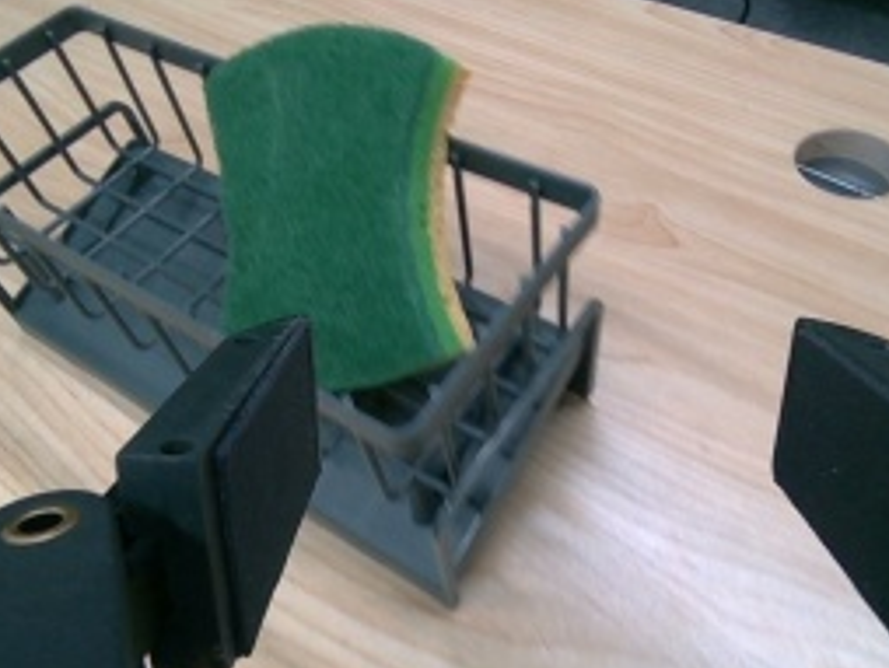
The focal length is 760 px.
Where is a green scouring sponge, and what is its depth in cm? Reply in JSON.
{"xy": [334, 96], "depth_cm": 20.7}
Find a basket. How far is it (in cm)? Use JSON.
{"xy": [57, 141], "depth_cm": 30.6}
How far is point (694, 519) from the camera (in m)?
0.255
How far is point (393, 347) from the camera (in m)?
0.206
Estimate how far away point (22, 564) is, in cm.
6.0
